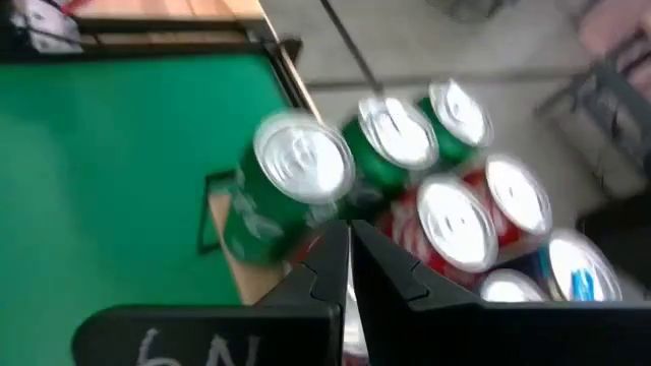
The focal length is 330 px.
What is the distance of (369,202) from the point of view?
0.223 meters

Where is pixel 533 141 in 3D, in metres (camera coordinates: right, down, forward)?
(1.463, -0.268, 2.274)

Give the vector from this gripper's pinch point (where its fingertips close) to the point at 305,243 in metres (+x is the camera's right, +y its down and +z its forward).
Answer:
(-0.021, 0.019, 0.085)

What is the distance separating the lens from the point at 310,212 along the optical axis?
0.562ft

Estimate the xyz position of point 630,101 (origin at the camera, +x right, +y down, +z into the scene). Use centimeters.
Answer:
(188.7, -48.6, 200.5)

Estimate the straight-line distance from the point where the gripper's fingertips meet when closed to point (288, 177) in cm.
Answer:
7.0

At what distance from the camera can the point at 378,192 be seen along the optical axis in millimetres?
214

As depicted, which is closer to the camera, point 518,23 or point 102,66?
point 102,66

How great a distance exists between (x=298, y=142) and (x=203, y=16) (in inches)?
20.03

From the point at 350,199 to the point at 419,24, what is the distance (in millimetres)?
2702

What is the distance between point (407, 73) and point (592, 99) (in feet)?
4.766

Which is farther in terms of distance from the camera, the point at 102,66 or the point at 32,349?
the point at 102,66

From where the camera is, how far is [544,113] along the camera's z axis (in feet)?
8.258

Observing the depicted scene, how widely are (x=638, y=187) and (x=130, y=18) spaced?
9.792ft

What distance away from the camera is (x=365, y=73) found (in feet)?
6.601

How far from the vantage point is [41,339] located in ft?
0.998

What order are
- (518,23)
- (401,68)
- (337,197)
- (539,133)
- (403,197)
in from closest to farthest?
(337,197) → (403,197) → (401,68) → (539,133) → (518,23)

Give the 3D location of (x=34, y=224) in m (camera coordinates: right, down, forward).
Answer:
(-0.307, 0.047, 0.347)

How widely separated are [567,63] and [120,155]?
3926 mm

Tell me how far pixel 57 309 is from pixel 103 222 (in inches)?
3.75

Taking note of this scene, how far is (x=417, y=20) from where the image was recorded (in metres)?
2.544

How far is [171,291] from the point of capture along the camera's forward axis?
1.182 ft

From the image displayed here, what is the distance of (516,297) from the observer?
6.56 inches

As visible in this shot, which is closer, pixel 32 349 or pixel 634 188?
pixel 32 349

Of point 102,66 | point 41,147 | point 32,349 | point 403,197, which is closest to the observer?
point 403,197

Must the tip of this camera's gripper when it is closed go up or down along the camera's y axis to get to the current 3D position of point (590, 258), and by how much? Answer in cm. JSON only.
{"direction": "down", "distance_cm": 3.0}

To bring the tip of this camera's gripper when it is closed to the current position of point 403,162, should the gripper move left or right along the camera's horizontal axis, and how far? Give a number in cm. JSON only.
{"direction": "right", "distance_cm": 3.8}
